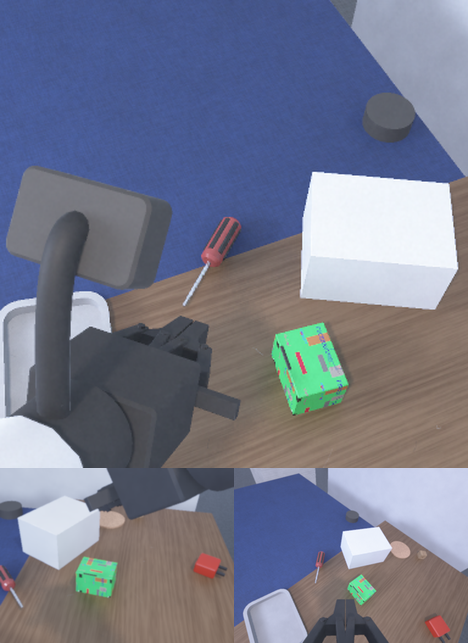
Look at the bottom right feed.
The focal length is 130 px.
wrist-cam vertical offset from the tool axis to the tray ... down by 14.7 centimeters
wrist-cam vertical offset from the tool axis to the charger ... down by 19.0 centimeters
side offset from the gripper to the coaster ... right by 21.7 centimeters
